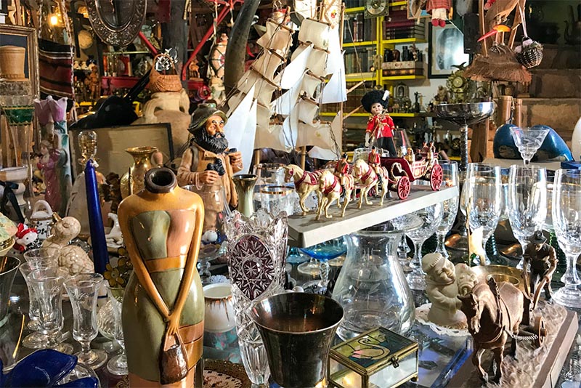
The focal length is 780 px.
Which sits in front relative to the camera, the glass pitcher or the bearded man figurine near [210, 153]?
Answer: the glass pitcher
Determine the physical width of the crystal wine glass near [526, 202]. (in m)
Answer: 0.07 metres
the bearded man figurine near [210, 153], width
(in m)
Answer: 0.12 metres
